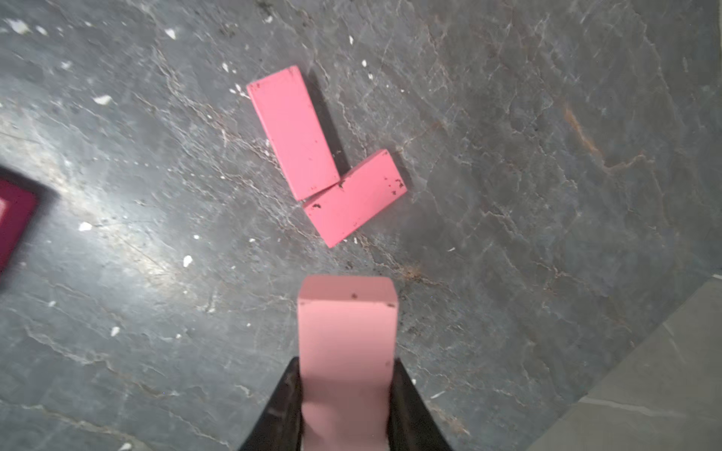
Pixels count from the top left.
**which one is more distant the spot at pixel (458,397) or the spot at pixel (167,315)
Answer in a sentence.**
In this photo, of the spot at pixel (458,397) and the spot at pixel (167,315), the more distant one is the spot at pixel (458,397).

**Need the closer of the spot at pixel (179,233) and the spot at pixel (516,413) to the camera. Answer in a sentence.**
Of the spot at pixel (179,233) and the spot at pixel (516,413), the one in front from the camera's view is the spot at pixel (179,233).

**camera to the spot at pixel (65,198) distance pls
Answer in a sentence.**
From the lens, the spot at pixel (65,198) is about 12.8 centimeters away.

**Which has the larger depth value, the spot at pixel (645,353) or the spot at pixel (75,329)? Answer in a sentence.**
Of the spot at pixel (645,353) and the spot at pixel (75,329), the one farther from the camera is the spot at pixel (645,353).

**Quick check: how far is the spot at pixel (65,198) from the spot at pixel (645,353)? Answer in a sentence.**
The spot at pixel (65,198) and the spot at pixel (645,353) are 53.6 centimeters apart.

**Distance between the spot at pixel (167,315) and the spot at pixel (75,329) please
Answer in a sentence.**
Taking depth into account, the spot at pixel (167,315) and the spot at pixel (75,329) are 4.6 centimeters apart.

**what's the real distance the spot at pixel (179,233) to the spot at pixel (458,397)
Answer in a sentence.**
Between the spot at pixel (179,233) and the spot at pixel (458,397), the distance is 25.8 centimeters.

